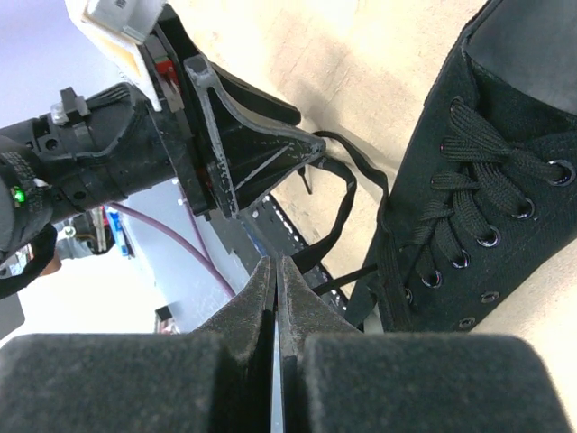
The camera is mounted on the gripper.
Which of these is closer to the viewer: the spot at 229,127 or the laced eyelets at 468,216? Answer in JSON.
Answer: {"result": "laced eyelets at 468,216"}
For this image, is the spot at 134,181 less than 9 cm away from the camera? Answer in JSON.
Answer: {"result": false}
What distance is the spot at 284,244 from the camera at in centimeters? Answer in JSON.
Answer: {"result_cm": 37.0}
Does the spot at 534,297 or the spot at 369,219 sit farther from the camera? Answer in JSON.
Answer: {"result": "spot at 369,219"}
